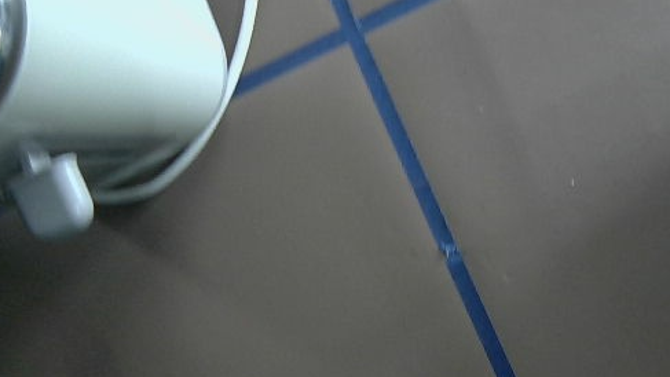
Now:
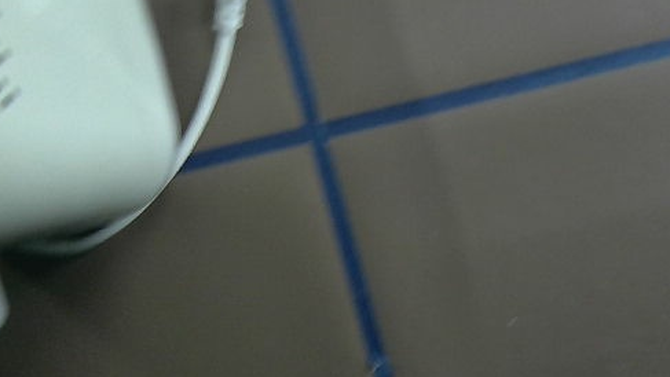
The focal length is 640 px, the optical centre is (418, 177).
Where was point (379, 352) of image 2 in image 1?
[448, 239]
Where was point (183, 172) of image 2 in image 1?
[237, 96]
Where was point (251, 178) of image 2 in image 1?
[298, 87]
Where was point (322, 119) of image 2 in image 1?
[356, 16]
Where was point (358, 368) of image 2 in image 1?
[431, 256]
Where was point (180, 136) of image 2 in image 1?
[228, 62]
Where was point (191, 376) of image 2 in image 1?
[272, 290]
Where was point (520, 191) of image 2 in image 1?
[564, 51]
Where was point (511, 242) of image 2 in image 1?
[563, 104]
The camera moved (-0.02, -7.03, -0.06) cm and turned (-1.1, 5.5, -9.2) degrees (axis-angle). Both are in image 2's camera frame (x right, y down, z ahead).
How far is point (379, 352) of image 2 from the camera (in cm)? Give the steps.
Same point in image 1: (448, 239)
Lens distortion: small
With the camera's turn undone = (448, 239) rotated by (1.1, -5.5, 9.2) degrees = (377, 226)
Disparity in y = 226 - 352 = -126 px
Pixels from centre = 226 - 177 = 49 px
Depth = (focal length × move down - pixels from centre × move ahead) / disparity = (640 × (-7.03) - 49 × (-0.06)) / (-126) = (-4499.2 - (-2.94)) / (-126) = -4496.26 / (-126) = 35.7 cm
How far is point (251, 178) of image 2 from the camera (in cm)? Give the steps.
Same point in image 1: (298, 87)
Lens distortion: small
With the camera's turn undone = (298, 87) rotated by (1.1, -5.5, 9.2) degrees = (250, 49)
Disparity in y = 49 - 178 = -129 px
Pixels from centre = 49 - 177 = -128 px
Depth = (focal length × move down - pixels from centre × move ahead) / disparity = (640 × (-7.03) - (-128) × (-0.06)) / (-129) = (-4499.2 - 7.68) / (-129) = -4506.88 / (-129) = 34.9 cm
